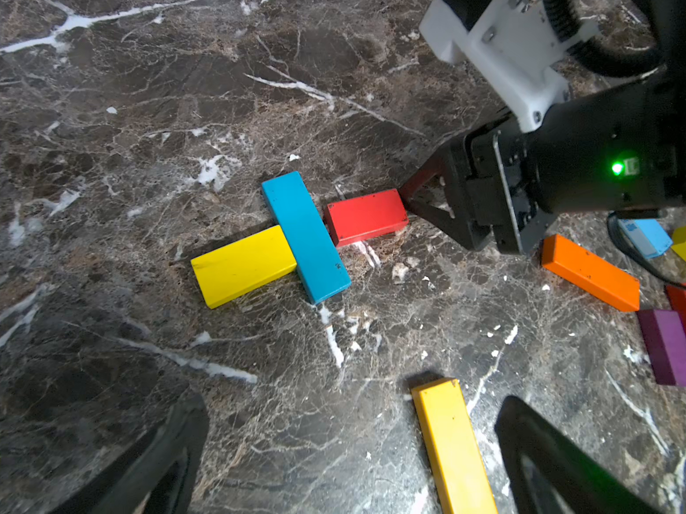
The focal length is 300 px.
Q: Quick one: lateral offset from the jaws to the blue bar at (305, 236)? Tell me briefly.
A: 28 millimetres to the left, more or less.
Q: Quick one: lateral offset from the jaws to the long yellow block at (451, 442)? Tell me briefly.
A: 66 millimetres to the right, more or less.
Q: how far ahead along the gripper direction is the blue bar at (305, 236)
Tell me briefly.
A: Close to 125 millimetres.
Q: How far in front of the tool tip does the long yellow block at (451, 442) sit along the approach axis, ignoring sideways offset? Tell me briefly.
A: It's 50 millimetres.
